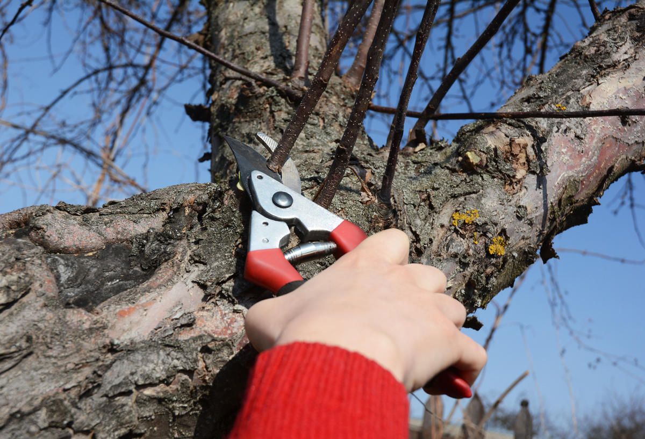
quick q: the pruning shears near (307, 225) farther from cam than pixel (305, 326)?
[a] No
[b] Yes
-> [b]
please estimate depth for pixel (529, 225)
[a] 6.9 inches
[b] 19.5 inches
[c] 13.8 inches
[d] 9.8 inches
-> [b]
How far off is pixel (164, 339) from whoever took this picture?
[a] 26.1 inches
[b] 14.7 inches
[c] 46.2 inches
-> [b]
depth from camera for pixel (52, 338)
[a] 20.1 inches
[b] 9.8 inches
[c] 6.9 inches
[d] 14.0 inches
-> [d]
